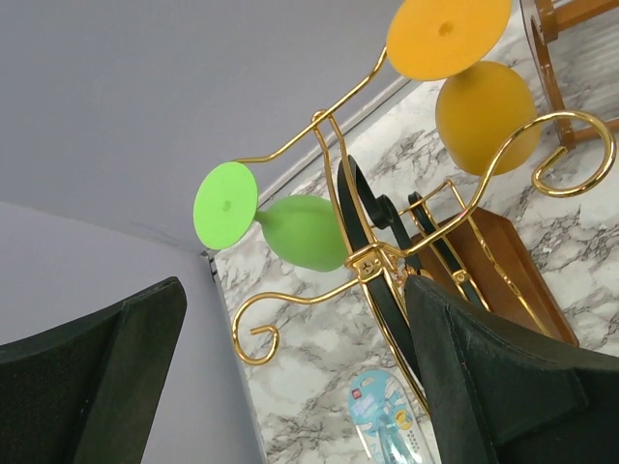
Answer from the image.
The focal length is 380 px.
How much distance lies between the surface at (325, 410) and the surface at (97, 357), point to point?
Answer:
47.7cm
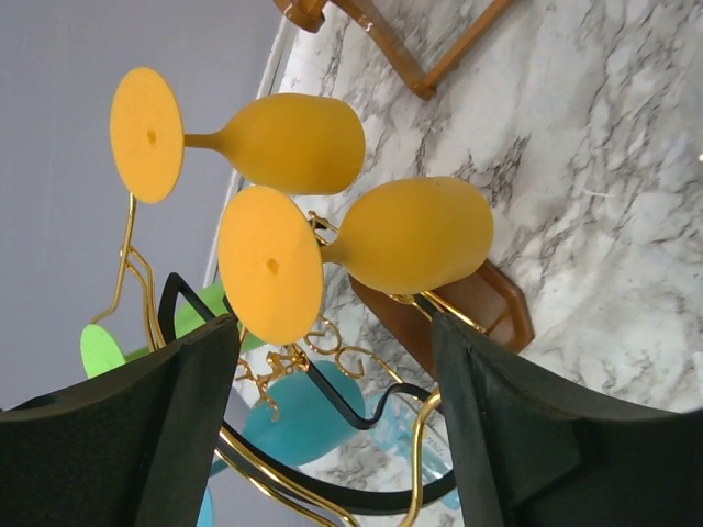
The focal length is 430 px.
How much distance lies between the surface at (361, 326) and the surface at (22, 291), point to point?
Answer:
42.6cm
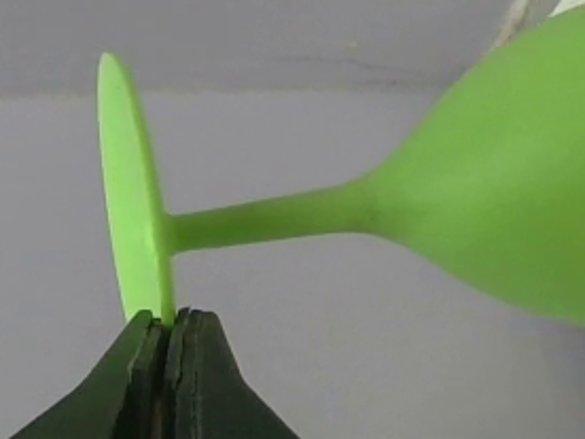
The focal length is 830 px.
How much distance lies between the surface at (34, 213) and the surface at (480, 253), point to point?
Answer:
36.5cm
